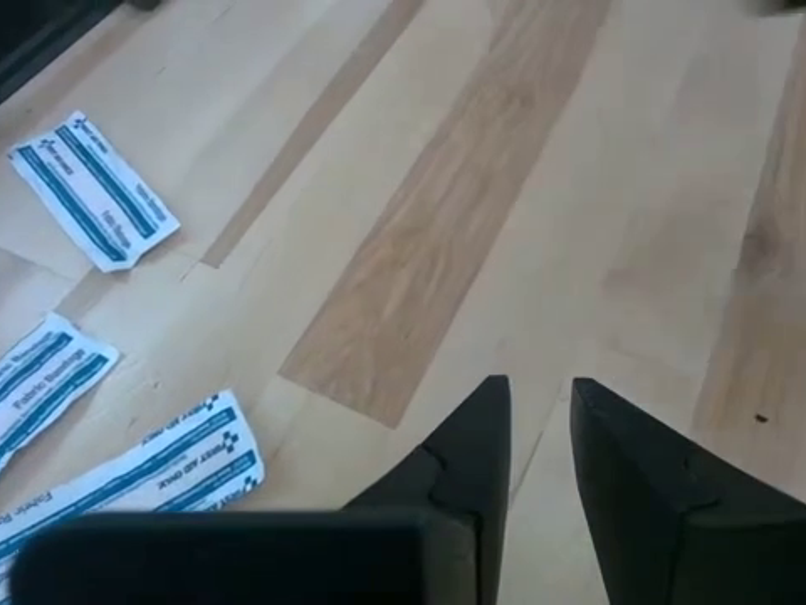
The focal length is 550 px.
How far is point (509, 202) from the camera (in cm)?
21.6
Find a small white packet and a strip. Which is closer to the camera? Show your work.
Small white packet: at (98, 199), depth ≈ 21.7 cm
Strip: at (192, 468), depth ≈ 16.7 cm
Depths: 16.7 < 21.7
Closer: strip
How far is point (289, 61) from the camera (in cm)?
25.5
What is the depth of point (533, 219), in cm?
21.2
